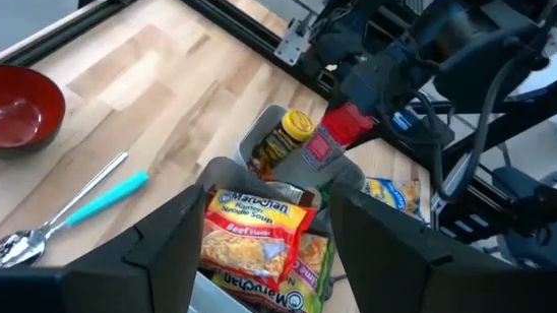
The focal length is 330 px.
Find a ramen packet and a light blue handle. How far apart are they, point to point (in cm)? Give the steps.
Ramen packet: at (254, 226), depth ≈ 39.1 cm
Light blue handle: at (130, 185), depth ≈ 41.8 cm
Offset across the image ≈ 16.2 cm
Depth offset = 41.8 − 39.1 = 2.7 cm
Distance = √(offset across the image² + depth offset²) = √(16.2² + 2.7²) = 16.4 cm
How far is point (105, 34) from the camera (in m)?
0.56
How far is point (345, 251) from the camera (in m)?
0.09
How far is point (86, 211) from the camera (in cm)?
38.1
